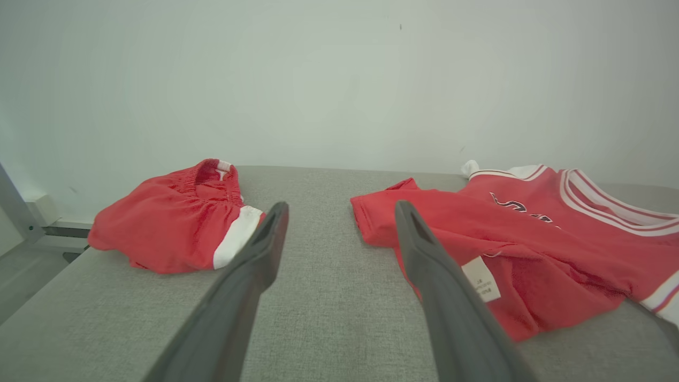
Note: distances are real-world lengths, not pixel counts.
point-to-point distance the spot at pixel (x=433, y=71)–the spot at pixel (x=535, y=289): 0.483m.
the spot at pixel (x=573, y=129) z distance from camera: 0.589m.
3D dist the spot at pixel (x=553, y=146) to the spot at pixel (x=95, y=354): 0.852m.
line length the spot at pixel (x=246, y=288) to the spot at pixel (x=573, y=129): 0.791m.
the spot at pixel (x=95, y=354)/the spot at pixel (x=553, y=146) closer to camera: The spot at pixel (x=95, y=354).
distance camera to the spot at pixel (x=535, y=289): 0.196m.
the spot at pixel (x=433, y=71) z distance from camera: 0.548m.
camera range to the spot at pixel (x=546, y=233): 0.247m.
